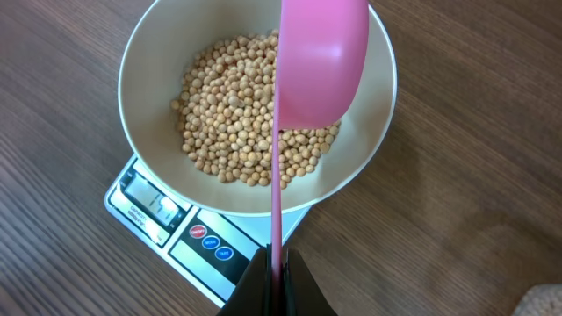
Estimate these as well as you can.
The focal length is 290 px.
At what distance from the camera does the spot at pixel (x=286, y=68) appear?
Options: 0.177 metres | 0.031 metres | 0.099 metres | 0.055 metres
0.099 metres
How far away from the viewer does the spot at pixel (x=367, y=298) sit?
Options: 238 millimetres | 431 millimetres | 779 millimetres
238 millimetres
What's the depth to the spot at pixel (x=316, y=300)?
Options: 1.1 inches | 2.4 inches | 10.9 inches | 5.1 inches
2.4 inches
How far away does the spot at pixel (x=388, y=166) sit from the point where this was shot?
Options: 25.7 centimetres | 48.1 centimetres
25.7 centimetres
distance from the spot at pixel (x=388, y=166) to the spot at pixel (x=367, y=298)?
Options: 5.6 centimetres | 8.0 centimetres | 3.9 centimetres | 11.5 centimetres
11.5 centimetres
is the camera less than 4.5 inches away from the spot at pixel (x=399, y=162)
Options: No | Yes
No
